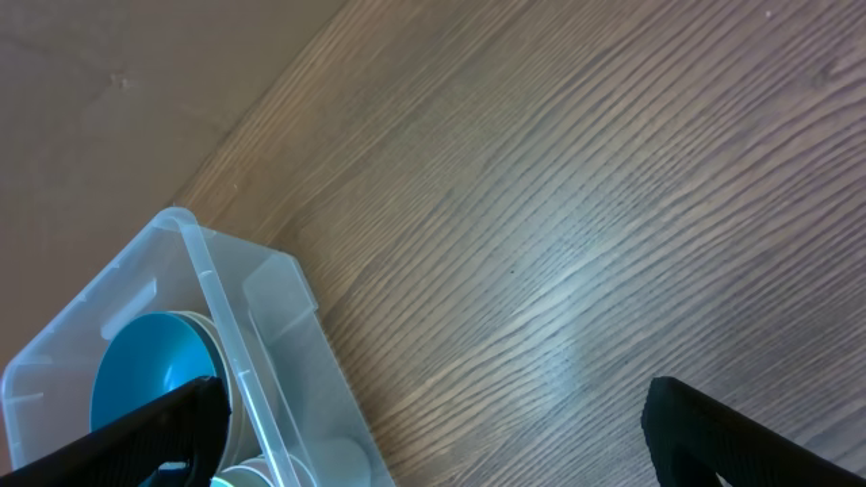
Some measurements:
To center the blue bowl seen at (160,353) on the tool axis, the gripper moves 26.8 centimetres to the left and 20.9 centimetres down.
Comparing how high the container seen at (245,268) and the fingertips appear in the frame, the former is higher.
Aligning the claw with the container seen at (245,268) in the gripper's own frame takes 17.4 centimetres to the left and 12.2 centimetres down.
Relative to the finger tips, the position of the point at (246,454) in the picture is lower.
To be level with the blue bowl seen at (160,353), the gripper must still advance 27.3 centimetres.
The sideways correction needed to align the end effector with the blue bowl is 26.8 centimetres to the left.
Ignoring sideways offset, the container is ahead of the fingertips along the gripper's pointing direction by 29.1 centimetres.
